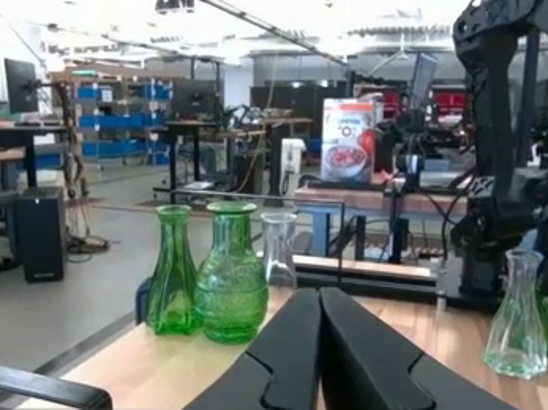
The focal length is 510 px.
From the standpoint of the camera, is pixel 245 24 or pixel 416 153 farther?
pixel 245 24

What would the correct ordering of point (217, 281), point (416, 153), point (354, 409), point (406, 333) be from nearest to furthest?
point (354, 409) < point (217, 281) < point (406, 333) < point (416, 153)

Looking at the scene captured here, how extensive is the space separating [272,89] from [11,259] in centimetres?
293.4

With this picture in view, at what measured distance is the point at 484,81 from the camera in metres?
0.699

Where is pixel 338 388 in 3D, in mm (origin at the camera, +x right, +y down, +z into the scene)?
(11, 31, 84)

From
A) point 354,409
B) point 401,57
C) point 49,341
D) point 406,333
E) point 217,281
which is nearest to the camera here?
point 354,409

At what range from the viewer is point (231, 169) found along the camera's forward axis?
210.72 inches

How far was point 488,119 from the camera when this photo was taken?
2.286ft

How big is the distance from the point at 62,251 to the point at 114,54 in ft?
8.876

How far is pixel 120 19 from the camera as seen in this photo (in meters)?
5.273

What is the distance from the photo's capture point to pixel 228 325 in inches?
19.71

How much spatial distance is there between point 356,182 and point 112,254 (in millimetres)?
2699

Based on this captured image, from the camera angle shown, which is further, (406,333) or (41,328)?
(41,328)

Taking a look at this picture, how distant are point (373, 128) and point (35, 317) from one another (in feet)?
7.042

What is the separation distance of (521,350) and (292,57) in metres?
5.070

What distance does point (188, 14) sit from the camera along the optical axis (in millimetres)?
5251

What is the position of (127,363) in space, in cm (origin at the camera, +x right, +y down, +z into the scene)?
(-13.3, 14.4, 45.9)

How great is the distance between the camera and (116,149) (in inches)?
217.12

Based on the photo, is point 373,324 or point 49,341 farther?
point 49,341

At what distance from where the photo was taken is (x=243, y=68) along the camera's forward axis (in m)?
5.394

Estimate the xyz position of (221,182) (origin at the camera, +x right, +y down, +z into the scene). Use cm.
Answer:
(-54.7, -23.6, 540.2)

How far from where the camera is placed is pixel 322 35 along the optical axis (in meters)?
5.151

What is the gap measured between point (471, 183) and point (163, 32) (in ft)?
16.540
